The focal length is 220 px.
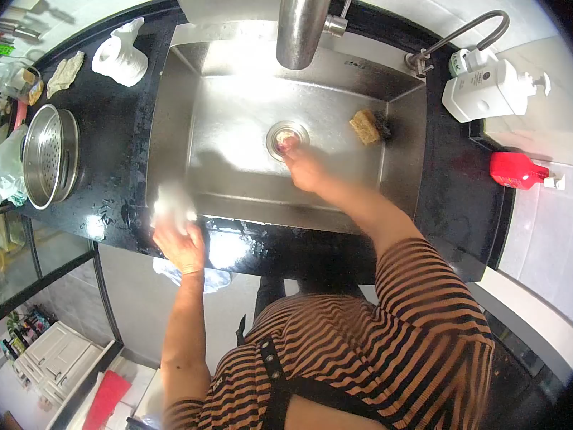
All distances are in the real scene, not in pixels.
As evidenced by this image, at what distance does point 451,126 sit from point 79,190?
2.987 ft

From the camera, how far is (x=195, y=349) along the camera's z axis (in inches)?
11.52

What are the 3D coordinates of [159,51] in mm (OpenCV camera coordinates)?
(-261, -348, 312)

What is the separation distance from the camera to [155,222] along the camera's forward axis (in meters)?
0.367

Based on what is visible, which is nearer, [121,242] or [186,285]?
[186,285]

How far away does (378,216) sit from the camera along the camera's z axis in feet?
1.097

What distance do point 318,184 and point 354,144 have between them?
191 mm

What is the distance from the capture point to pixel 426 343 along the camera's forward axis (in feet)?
0.434

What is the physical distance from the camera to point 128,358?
3.879 feet

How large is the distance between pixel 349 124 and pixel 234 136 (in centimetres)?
31.5

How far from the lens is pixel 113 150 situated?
0.355 meters

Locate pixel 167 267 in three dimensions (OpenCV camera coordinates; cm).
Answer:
(-29.8, 13.2, 48.7)

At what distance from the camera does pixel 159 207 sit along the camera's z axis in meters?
0.364

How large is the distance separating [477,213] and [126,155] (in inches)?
33.37

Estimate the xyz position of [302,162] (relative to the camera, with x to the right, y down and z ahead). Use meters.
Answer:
(0.038, -0.121, 0.498)

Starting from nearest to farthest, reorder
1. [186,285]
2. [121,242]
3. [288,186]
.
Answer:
1. [186,285]
2. [121,242]
3. [288,186]

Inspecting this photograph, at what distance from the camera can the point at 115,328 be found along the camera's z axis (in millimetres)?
1227

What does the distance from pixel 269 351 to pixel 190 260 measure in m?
0.217

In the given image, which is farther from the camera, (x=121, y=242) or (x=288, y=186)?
(x=288, y=186)

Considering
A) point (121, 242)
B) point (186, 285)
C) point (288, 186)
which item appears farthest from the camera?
point (288, 186)

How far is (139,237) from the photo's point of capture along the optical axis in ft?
1.315

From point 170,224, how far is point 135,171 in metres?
0.146
